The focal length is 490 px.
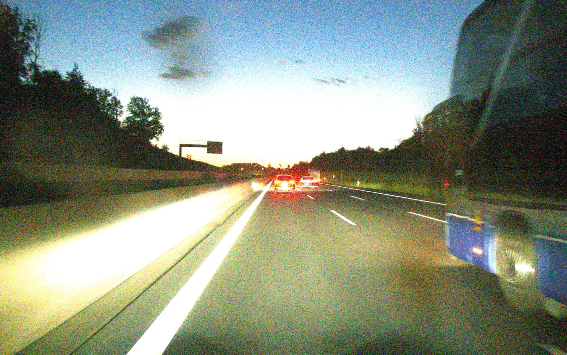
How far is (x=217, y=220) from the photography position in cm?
1675

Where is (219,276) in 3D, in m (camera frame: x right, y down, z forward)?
(-0.98, 1.44, 7.52)

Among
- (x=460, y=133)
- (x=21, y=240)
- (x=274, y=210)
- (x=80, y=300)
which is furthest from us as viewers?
(x=274, y=210)

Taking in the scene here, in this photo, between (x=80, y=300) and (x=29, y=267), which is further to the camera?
(x=80, y=300)

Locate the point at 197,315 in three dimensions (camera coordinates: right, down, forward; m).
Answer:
(-0.99, 1.51, 5.66)

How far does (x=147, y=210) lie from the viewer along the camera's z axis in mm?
9225

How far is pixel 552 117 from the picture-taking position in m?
4.92

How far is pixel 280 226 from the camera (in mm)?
14992

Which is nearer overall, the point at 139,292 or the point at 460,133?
the point at 139,292

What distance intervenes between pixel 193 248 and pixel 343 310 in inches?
213

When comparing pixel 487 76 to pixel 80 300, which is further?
pixel 487 76

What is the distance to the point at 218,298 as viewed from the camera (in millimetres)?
6145

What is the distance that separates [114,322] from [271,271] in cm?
317

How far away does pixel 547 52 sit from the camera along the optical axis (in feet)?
16.8

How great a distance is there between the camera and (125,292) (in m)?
6.51

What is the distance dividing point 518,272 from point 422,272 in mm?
2193

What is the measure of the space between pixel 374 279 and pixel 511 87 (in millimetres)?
3264

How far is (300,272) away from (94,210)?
3212 mm

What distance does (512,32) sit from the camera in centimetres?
587

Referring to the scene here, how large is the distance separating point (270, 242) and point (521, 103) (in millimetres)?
6959

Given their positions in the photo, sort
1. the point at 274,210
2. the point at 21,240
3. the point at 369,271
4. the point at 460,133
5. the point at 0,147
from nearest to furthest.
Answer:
the point at 21,240 < the point at 460,133 < the point at 369,271 < the point at 274,210 < the point at 0,147

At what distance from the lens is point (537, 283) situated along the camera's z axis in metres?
5.33

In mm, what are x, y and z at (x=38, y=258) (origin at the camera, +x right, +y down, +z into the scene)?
(-2458, 769, 4942)
